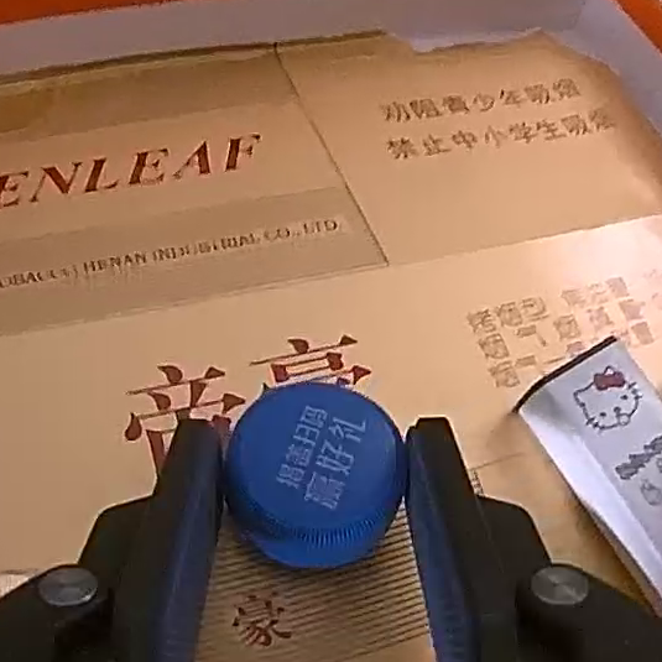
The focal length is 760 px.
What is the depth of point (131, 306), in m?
0.150
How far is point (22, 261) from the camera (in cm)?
15.5
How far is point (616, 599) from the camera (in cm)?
7.1
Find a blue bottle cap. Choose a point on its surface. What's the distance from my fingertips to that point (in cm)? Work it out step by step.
Where the fingertips would meet: pixel (315, 442), depth ≈ 13.1 cm
Blue bottle cap: pixel (314, 472), depth ≈ 11.6 cm
Forward = object depth - fingertip depth = 11.6 - 13.1 = -1.5 cm
Right of the fingertips ≈ 0.0 cm
Down from the fingertips ≈ 0.1 cm
Distance = √(forward² + right² + down²) = √((-1.5)² + 0.0² + 0.1²) = 1.5 cm
